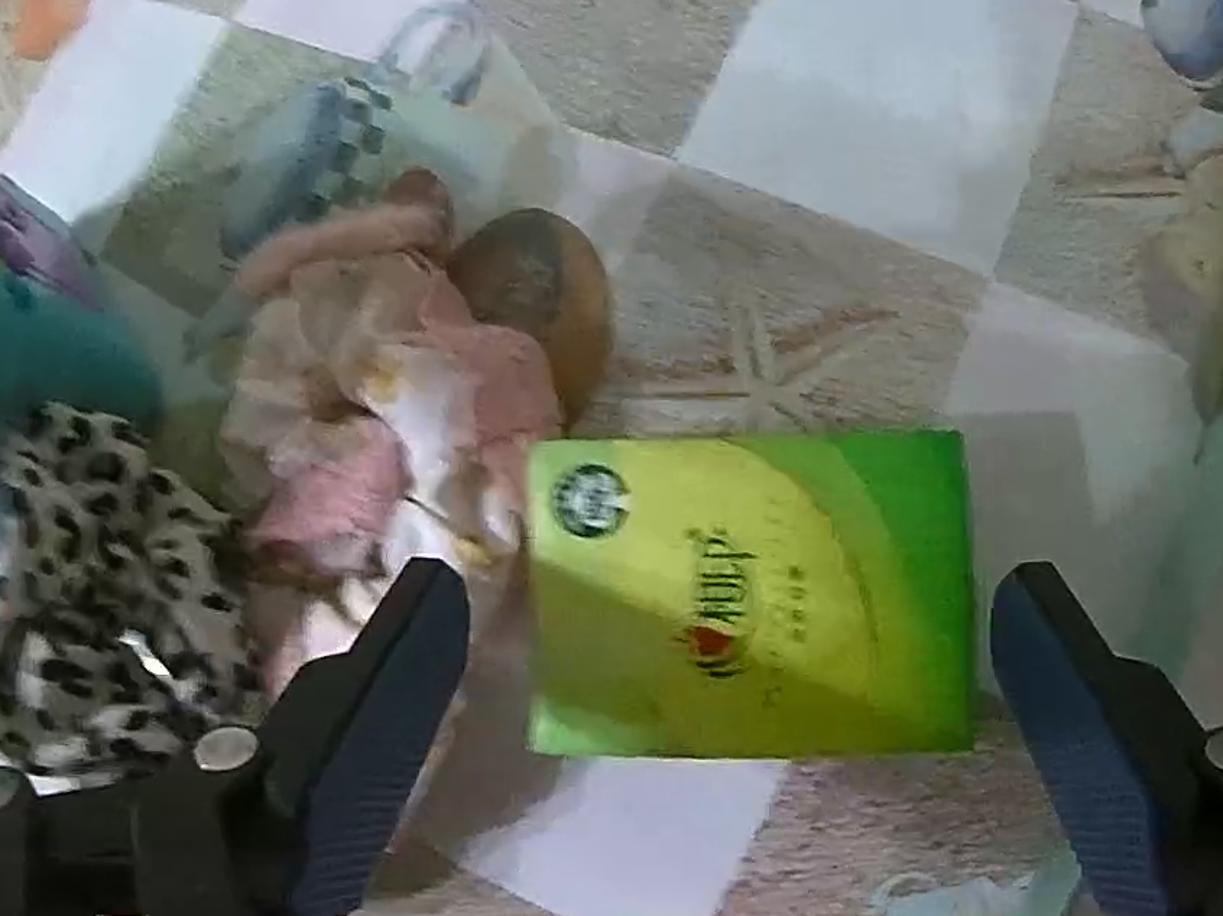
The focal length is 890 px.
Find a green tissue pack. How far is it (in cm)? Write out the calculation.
Position in the image: (733, 594)
Edge pixels: (535, 601), (973, 591)
Size in the image = sqrt((973 - 535)^2 + (601 - 591)^2) = 438 px
True size ≈ 6.1 cm
Depth = focal length * true size / size in the image = 890 * 6.1 / 438 = 12.4 cm
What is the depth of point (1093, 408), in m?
0.143
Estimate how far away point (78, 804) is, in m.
0.061
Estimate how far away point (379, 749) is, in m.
0.082
